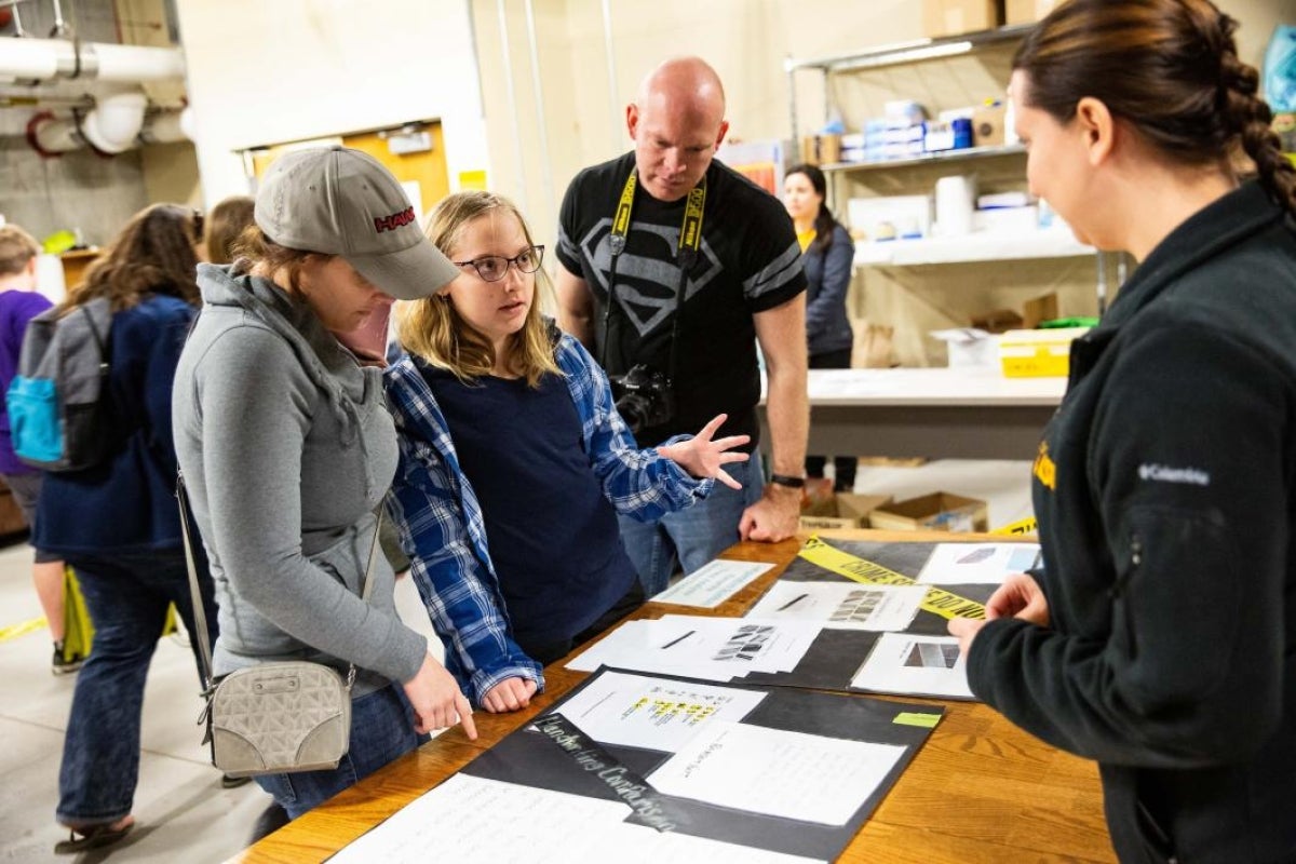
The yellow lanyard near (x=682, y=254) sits 3.06 metres from the camera.
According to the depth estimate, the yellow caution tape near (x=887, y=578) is 2.59 metres from the camera.
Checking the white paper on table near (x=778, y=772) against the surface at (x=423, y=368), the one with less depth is the white paper on table near (x=778, y=772).
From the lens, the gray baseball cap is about 2.07 metres away.
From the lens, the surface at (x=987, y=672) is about 1.66 metres away.
